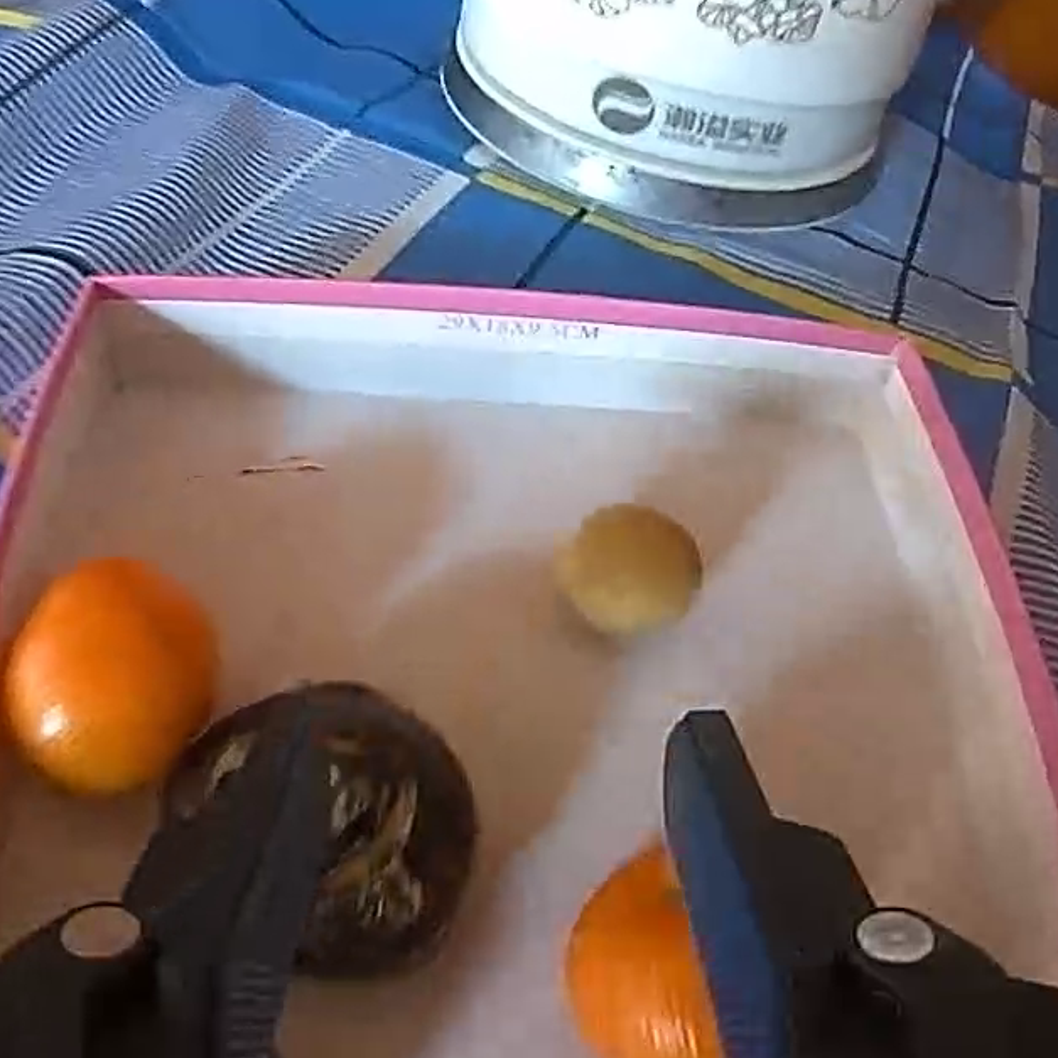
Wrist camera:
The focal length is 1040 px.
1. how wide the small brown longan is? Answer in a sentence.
The small brown longan has a width of 24 mm.
